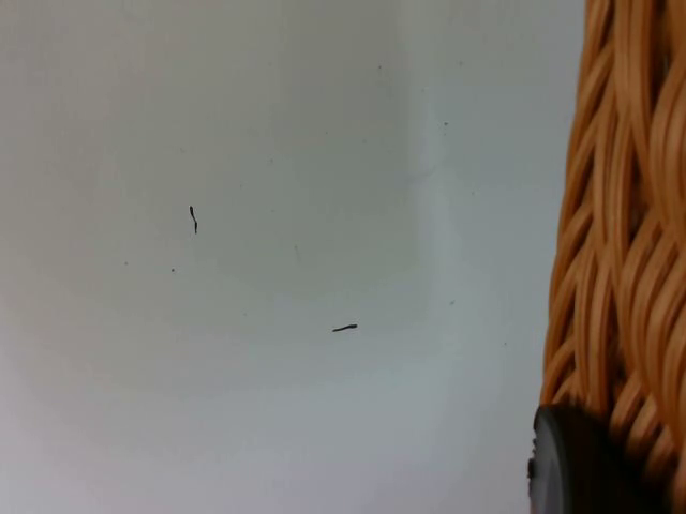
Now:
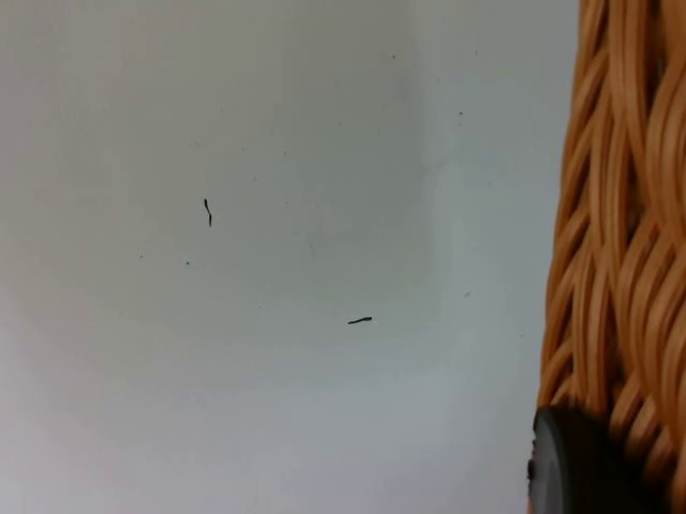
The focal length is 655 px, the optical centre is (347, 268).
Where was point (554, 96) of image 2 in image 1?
[539, 107]
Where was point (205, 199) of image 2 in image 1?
[191, 206]
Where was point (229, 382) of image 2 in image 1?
[216, 389]
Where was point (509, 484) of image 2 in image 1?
[493, 489]
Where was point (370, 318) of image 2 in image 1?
[355, 325]
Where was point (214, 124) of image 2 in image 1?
[202, 133]
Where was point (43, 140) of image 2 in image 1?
[31, 148]
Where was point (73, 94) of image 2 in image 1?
[61, 102]
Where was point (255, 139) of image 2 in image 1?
[243, 148]
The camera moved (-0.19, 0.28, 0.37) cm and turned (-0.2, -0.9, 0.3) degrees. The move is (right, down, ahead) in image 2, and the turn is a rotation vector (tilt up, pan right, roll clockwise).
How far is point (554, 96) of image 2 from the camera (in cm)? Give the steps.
Same point in image 1: (539, 107)
Lens distortion: small
Without the rotation = (539, 107) rotated by (0.2, 0.9, -0.3) degrees = (550, 103)
Parallax in y = 103 - 96 = 7 px, too small to triangulate
Depth ≈ 38.6 cm
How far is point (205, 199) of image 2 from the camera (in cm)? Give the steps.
Same point in image 1: (191, 206)
Lens distortion: small
Without the rotation = (191, 206) rotated by (0.2, 0.9, -0.3) degrees = (201, 205)
Parallax in y = 205 - 199 = 6 px, too small to triangulate
Depth ≈ 32.5 cm
